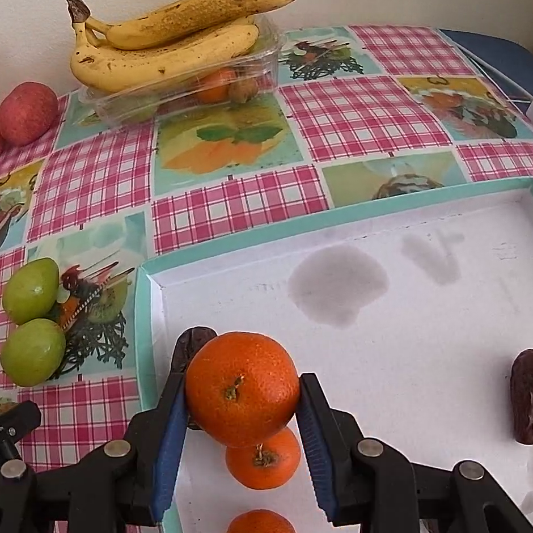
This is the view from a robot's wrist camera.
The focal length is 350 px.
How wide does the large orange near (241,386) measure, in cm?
3.6
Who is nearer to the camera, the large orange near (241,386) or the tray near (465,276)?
large orange
